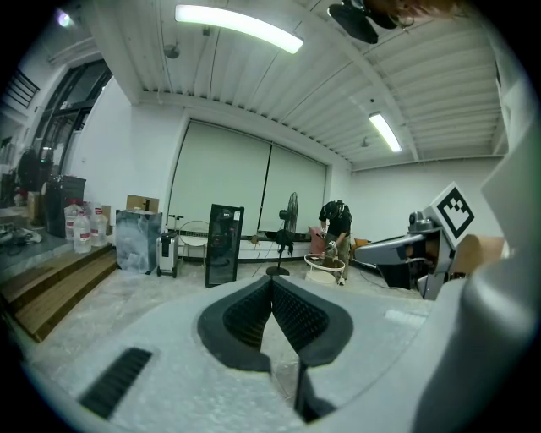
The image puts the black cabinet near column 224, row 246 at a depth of 5 feet.
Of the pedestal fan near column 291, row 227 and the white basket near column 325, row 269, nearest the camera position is the white basket.
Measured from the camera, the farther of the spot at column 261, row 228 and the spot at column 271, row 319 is the spot at column 261, row 228.
